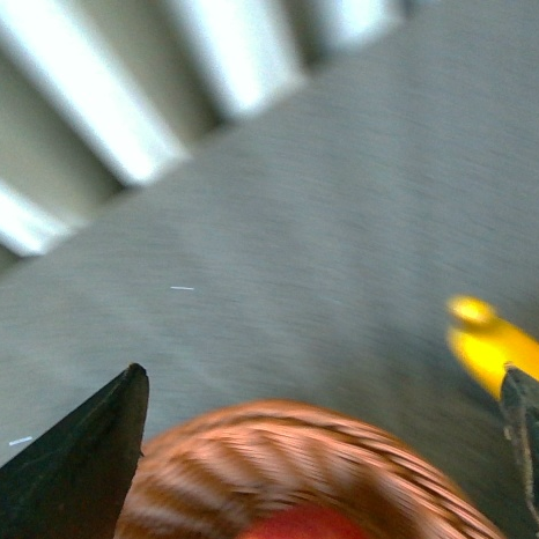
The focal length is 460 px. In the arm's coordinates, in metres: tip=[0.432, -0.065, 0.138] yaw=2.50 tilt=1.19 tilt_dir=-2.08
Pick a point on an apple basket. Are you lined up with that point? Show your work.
Apple basket: pixel (238, 463)
Going straight down, the gripper lands at: (388, 514)
Error right in the picture: about -0.079 m
Error up in the picture: about 0.030 m
Picture right, in the arm's axes = (cos(yaw), sin(yaw)) = (cos(2.50), sin(2.50)) = (-0.801, 0.598)
Picture up, in the arm's axes = (-sin(yaw), cos(yaw)) = (-0.598, -0.801)
Move = error right * picture right + error up * picture up = -0.079 * (-0.801, 0.598) + 0.030 * (-0.598, -0.801) = (0.045, -0.071) m
Goal = tip + move = (0.432, -0.065) + (0.045, -0.071) = (0.477, -0.136) m
Distance to move = sqrt(0.045^2 + (-0.071)^2) = 0.084 m
Lined up (within 0.02 m)? 0.084 >= 0.02, so no
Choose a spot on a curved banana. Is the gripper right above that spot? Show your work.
Curved banana: pixel (486, 341)
Going straight down, the gripper lands at: (388, 514)
Error right in the picture: about 0.060 m
Error up in the picture: about 0.071 m
Picture right, in the arm's axes = (cos(yaw), sin(yaw)) = (cos(2.50), sin(2.50)) = (-0.801, 0.598)
Picture up, in the arm's axes = (-sin(yaw), cos(yaw)) = (-0.598, -0.801)
Move = error right * picture right + error up * picture up = 0.060 * (-0.801, 0.598) + 0.071 * (-0.598, -0.801) = (-0.091, -0.021) m
Goal = tip + move = (0.432, -0.065) + (-0.091, -0.021) = (0.341, -0.086) m
Distance to move = sqrt((-0.091)^2 + (-0.021)^2) = 0.093 m
Lined up (within 0.02 m)? 0.093 >= 0.02, so no
